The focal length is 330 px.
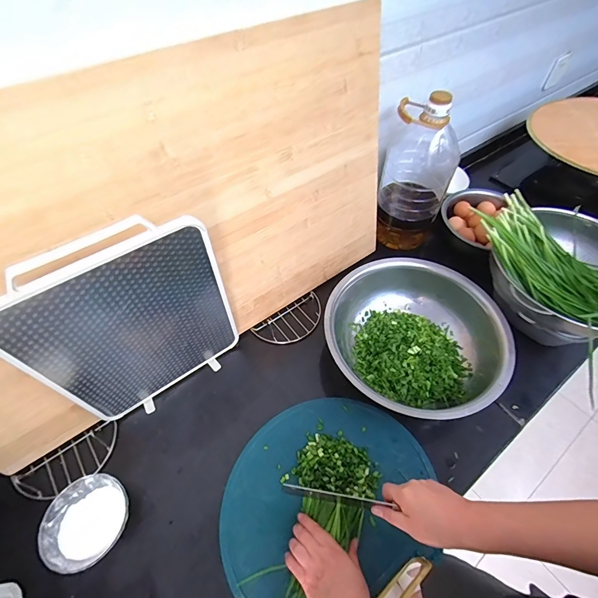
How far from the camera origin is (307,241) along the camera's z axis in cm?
71.4

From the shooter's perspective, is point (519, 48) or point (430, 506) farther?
point (519, 48)

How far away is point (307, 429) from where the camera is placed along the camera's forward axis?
61.7 centimetres

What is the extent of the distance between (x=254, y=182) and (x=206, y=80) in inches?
6.25

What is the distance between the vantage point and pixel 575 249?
2.340 feet

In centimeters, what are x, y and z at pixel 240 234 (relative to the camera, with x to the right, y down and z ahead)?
(-10.6, -11.6, 59.9)

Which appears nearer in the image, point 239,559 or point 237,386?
point 239,559

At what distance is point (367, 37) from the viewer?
0.546 metres

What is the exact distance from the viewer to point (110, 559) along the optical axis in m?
0.522

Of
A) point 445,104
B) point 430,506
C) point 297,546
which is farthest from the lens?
point 445,104

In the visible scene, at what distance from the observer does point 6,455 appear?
1.785 ft

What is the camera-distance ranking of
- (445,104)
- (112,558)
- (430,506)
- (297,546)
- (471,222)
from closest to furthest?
(430,506) → (297,546) → (112,558) → (445,104) → (471,222)

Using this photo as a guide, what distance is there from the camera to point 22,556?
559mm

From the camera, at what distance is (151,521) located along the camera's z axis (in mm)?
551

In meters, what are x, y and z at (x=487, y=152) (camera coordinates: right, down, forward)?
(0.674, -0.525, 1.191)

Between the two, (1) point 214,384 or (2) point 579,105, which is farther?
(2) point 579,105

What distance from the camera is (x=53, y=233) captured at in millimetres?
429

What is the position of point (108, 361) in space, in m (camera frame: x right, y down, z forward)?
(-0.302, 0.099, 0.528)

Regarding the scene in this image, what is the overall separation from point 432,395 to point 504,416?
0.142 metres

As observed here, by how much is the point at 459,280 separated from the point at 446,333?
12.2 cm

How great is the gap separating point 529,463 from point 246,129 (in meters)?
1.566

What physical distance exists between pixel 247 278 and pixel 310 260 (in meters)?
0.161

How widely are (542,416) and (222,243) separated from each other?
1545 mm
